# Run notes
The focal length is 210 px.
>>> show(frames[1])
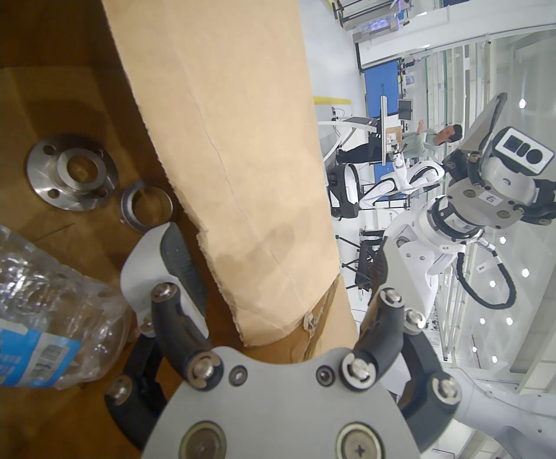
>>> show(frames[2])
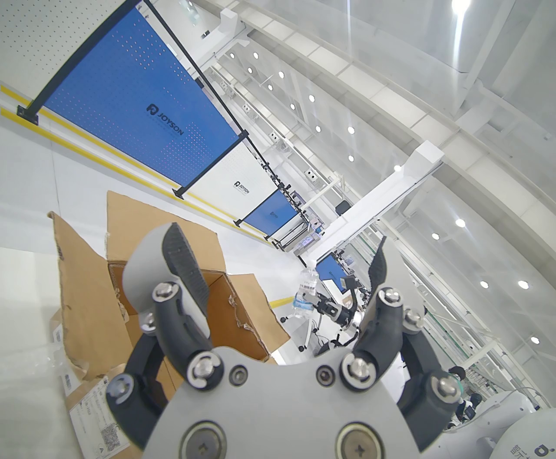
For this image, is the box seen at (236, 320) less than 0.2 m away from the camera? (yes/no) No
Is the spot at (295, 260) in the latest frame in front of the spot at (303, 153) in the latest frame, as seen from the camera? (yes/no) Yes
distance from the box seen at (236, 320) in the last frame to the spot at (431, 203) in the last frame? 9.75 m
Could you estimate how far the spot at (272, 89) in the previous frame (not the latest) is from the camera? 0.12 m
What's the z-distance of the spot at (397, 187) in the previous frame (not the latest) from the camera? 2.45 m
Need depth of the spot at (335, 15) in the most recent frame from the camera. 7.03 m
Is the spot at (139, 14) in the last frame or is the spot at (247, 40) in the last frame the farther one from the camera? The spot at (247, 40) in the last frame
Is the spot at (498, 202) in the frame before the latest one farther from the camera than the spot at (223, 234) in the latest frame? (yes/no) No
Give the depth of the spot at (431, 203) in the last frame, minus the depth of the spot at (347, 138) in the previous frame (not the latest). 4.91 m
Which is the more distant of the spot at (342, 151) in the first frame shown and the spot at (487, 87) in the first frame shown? The spot at (487, 87) in the first frame shown
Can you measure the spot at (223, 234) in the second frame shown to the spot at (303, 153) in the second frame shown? 8.65 m
